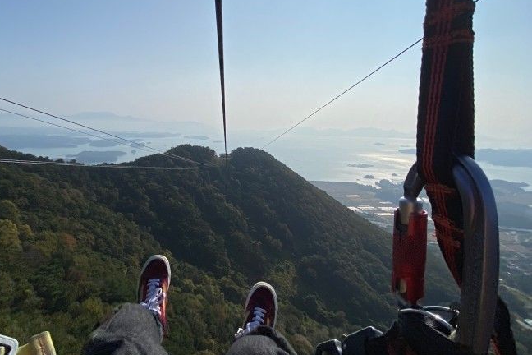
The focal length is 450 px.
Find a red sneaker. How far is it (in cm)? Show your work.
Location: (155, 287)
Edges: (154, 254), (164, 333)
Apparent size = √((164 − 154)² + (333 − 254)²) = 80 px
Real size ≈ 20.9 cm
Depth = focal length × real size / apparent size = 450 × 20.9 / 80 = 117.6 cm
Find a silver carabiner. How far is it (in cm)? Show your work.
Location: (478, 255)
Edges: (471, 159), (479, 354)
Apparent size = √((479 − 471)² + (354 − 159)²) = 195 px
Real size ≈ 13.1 cm
Depth = focal length × real size / apparent size = 450 × 13.1 / 195 = 30.2 cm
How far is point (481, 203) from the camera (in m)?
0.303
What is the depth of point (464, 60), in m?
0.324
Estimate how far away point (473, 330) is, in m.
0.303
